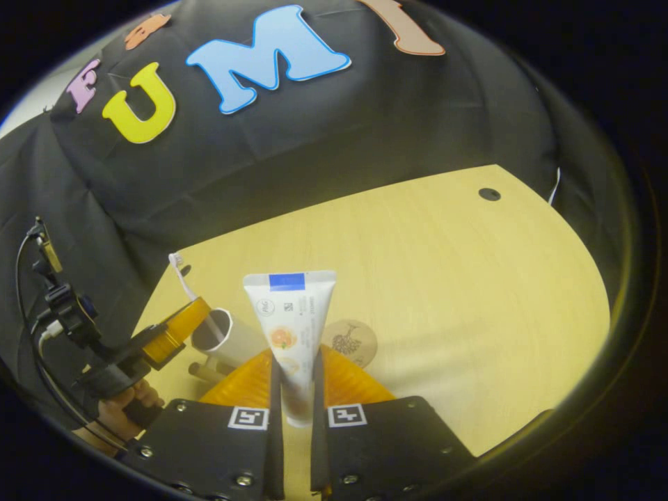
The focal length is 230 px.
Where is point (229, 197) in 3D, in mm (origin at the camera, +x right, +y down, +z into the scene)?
(-320, -190, 625)

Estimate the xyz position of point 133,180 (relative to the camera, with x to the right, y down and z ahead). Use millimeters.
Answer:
(-725, -314, 541)

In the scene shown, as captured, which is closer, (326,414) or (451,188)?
(326,414)

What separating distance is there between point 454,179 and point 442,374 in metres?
0.54

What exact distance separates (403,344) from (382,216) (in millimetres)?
330

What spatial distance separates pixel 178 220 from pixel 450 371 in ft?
2.99

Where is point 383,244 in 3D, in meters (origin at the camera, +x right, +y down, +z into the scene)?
(0.098, -0.013, 0.440)

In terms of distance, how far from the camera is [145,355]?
5.75 inches

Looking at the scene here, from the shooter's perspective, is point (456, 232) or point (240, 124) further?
point (240, 124)

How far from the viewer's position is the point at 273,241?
0.57 meters

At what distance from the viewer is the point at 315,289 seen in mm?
101

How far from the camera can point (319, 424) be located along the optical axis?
60 mm

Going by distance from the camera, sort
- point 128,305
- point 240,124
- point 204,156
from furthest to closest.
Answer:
point 128,305 → point 204,156 → point 240,124

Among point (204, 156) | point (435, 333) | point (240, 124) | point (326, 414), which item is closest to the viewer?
point (326, 414)

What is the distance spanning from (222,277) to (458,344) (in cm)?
53.2

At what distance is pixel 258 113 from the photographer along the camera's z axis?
17.43 inches

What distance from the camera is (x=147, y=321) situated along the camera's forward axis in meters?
0.45

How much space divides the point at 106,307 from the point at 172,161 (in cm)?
79.8

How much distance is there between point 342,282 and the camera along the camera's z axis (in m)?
0.40

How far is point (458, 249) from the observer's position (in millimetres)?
369

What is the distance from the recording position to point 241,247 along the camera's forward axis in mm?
592

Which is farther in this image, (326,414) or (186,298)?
(186,298)

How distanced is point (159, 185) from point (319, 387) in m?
0.83
